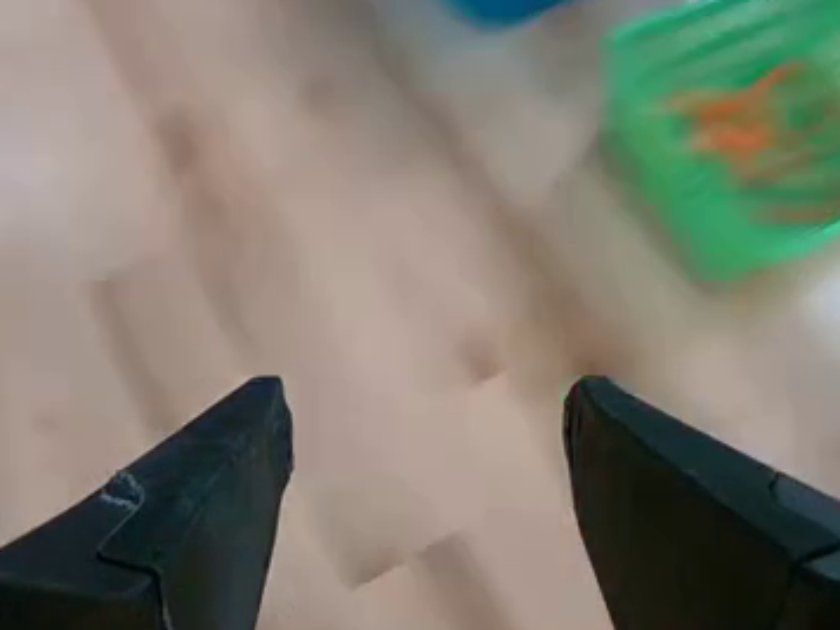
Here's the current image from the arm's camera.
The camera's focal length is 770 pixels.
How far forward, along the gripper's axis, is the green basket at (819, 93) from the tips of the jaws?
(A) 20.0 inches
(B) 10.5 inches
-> B
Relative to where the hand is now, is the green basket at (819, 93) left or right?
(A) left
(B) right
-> B
